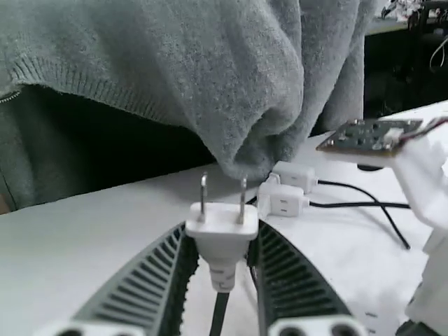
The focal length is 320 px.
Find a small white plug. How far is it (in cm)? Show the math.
Position in the image: (296, 175)
Endpoints: (273, 166), (316, 184)
Size in pixels = √((316 − 273)² + (184 − 166)²) = 47 px
Real size ≈ 5.5 cm
Distance = focal length × real size / size in pixels = 320 × 5.5 / 47 = 37.4 cm
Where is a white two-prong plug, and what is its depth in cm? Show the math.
Position in the image: (222, 229)
Endpoints: (188, 218), (248, 242)
Size in pixels = √((248 − 188)² + (242 − 218)²) = 65 px
Real size ≈ 2.4 cm
Distance = focal length × real size / size in pixels = 320 × 2.4 / 65 = 11.8 cm
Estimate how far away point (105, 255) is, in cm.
32.4
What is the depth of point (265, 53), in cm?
32.2
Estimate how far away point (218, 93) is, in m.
0.34
